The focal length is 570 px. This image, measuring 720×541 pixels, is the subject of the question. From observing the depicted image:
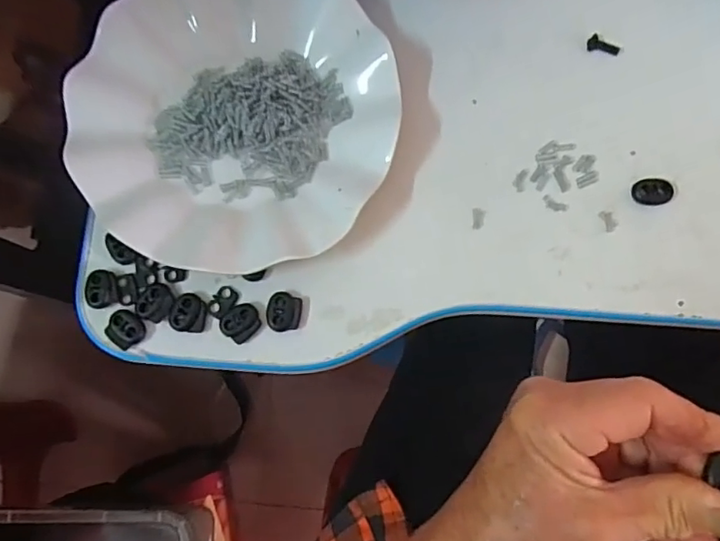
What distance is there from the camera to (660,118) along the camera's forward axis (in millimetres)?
323

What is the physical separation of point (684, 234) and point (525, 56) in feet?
0.449

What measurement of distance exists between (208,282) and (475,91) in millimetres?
191

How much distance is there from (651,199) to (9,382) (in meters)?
1.077

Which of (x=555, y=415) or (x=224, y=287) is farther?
(x=224, y=287)

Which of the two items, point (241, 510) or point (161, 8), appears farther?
point (241, 510)

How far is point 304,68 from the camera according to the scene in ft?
1.098

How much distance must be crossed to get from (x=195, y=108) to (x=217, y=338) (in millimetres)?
133

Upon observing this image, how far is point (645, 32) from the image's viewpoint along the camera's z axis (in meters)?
0.334

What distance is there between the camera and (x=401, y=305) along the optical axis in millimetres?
313

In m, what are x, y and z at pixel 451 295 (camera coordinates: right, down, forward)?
(0.051, 0.014, 0.314)

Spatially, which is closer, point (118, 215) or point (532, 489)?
point (532, 489)

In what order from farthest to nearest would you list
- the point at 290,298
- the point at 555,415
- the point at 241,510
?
the point at 241,510, the point at 290,298, the point at 555,415

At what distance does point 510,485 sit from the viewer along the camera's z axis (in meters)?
0.223

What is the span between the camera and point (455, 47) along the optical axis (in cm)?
34.3

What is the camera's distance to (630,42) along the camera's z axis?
33.4 centimetres

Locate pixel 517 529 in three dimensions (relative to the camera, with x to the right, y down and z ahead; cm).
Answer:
(6.2, 10.3, 22.0)

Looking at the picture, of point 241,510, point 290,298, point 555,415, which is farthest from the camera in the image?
point 241,510

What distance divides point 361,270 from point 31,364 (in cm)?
94.1

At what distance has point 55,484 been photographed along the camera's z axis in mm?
886

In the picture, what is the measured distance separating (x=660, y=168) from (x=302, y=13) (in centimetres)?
22.5

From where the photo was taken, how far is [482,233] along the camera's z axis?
316 millimetres

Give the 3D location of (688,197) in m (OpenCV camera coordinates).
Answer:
(0.183, -0.041, 0.312)
